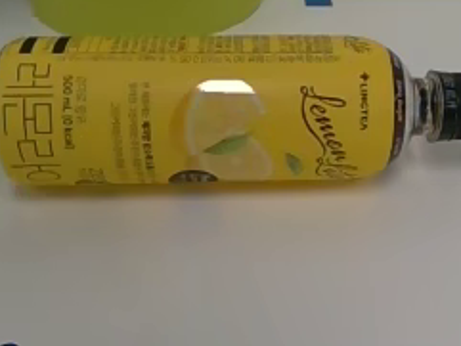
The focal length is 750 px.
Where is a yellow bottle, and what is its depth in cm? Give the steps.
Position in the image: (238, 108)
Edge pixels: (237, 37), (240, 180)
Span in pixels = sqrt((240 - 237)^2 + (180 - 37)^2) = 143 px
Real span: about 6.0 cm
Depth = focal length * real span / span in pixels = 750 * 6.0 / 143 = 31.5 cm
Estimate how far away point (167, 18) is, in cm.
45.2
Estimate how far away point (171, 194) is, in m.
0.332
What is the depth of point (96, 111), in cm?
29.5
